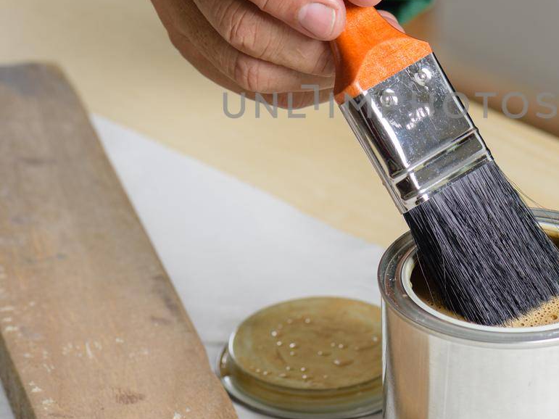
[request] How much further away from here is the spot at pixel 21,108 than the paintbrush at 385,80?
1) 2.4 in 2) 4.5 in 3) 8.3 in
[reply] 3) 8.3 in
[request] Estimate the camera's range to the paint can lid.
1) 28.6 in 2) 58.4 in
[reply] 1) 28.6 in
[request] From the camera, how far is the spot at pixel 423,276?
1) 26.1 in 2) 17.5 in
[reply] 1) 26.1 in
[request] please estimate depth for the spot at pixel 444,296
1) 55.3 in 2) 37.6 in 3) 81.5 in 4) 25.5 in
[reply] 4) 25.5 in
[request] Estimate the camera's range to the spot at pixel 349,34.
1) 59.8 in 2) 90.4 in 3) 39.5 in 4) 26.1 in
[reply] 4) 26.1 in
